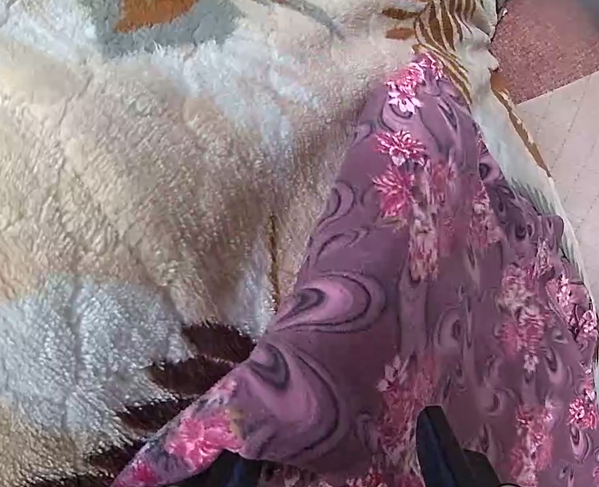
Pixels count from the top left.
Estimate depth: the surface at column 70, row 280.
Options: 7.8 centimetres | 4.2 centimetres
7.8 centimetres

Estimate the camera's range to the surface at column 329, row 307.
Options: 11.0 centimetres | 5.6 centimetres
11.0 centimetres

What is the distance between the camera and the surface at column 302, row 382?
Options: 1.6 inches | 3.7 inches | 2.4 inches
3.7 inches

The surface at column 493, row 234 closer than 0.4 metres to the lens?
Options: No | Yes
Yes

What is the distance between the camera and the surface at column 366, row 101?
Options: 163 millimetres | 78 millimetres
163 millimetres

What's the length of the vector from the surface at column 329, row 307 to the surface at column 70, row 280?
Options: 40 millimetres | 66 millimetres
66 millimetres

